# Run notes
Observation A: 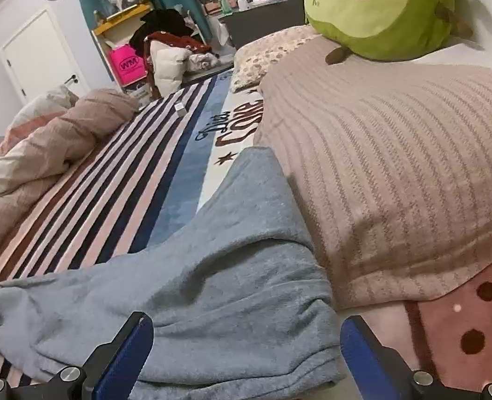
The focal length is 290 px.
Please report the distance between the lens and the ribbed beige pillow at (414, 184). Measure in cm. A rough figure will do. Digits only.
17
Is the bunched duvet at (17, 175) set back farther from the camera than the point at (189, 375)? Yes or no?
Yes.
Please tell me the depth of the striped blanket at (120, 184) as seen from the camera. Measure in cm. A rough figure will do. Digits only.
57
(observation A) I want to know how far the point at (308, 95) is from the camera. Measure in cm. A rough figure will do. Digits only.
39
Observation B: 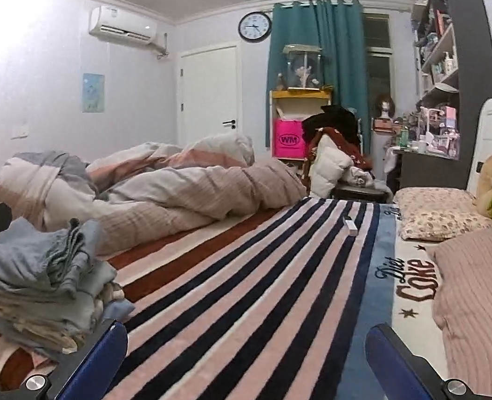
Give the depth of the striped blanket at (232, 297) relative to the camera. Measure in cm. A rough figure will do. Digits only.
55
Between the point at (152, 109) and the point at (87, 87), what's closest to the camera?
point at (87, 87)
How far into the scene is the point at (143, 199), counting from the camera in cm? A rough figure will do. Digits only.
87
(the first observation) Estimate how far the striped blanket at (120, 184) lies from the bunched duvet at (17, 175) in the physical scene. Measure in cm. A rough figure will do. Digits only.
48
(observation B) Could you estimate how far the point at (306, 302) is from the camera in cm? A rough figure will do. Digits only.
53
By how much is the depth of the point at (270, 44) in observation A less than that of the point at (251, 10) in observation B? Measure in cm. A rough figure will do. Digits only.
195
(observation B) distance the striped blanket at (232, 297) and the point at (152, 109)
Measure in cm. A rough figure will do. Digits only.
328
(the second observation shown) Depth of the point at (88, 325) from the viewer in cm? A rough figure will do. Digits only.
34
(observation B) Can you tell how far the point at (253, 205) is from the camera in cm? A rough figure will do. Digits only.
109
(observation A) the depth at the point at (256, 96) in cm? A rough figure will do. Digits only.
71
